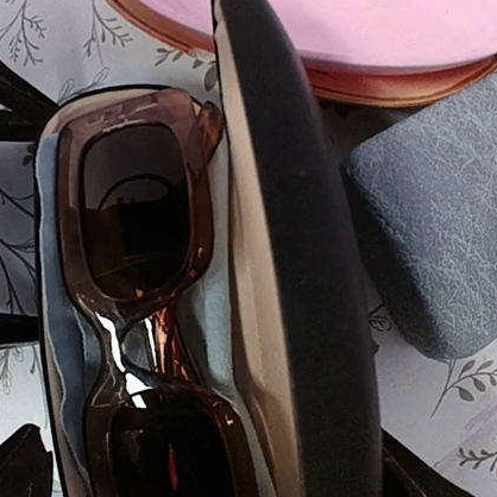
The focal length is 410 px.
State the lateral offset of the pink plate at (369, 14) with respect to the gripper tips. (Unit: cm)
6.7 centimeters to the right
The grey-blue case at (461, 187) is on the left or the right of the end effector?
right
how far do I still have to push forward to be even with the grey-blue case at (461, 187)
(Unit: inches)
approximately 1.1 inches
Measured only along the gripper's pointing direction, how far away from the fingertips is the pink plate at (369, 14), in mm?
approximately 90 millimeters
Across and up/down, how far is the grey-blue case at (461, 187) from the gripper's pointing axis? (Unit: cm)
7.3 centimeters to the right / 6.0 centimeters up
